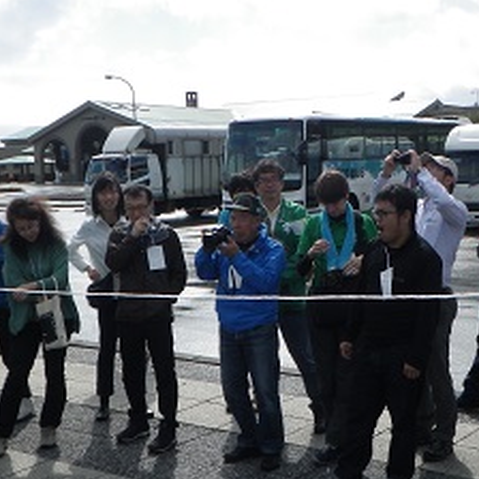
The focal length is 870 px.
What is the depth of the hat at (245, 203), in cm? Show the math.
Endpoints: (225, 205), (265, 211)
Physical size ≈ 24.3 cm
Size in pixels = √((265 − 225)² + (211 − 205)²) = 40 px
Distance from the camera = focal length × physical size ÷ size in pixels = 870 × 24.3 ÷ 40 = 528.5 cm
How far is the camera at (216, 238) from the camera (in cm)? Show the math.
Endpoints: (201, 234), (231, 234)
Physical size ≈ 17.8 cm
Size in pixels = 231 − 201 = 30 px
Distance from the camera = focal length × physical size ÷ size in pixels = 870 × 17.8 ÷ 30 = 516.2 cm
